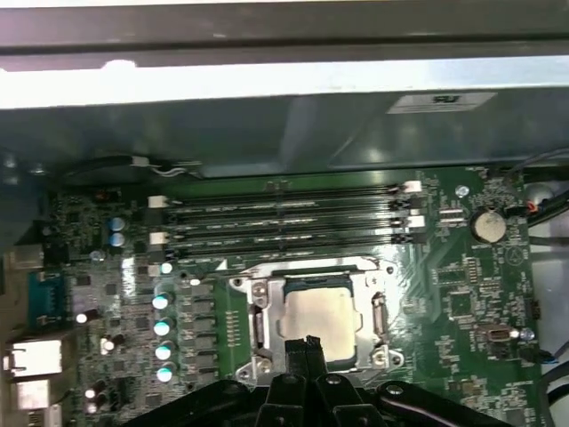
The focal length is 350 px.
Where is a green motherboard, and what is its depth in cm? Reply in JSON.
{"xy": [190, 279], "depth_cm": 21.1}
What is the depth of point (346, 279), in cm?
21.2
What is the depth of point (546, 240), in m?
0.24
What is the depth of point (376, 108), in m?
0.12
